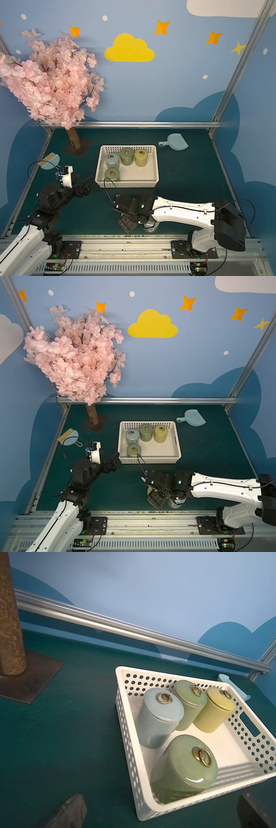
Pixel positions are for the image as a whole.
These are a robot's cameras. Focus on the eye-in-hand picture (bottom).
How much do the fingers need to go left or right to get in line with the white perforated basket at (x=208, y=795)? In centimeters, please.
It comes to 5.9 centimeters right.
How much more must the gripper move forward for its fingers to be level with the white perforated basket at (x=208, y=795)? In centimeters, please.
That'd be 7.1 centimeters.
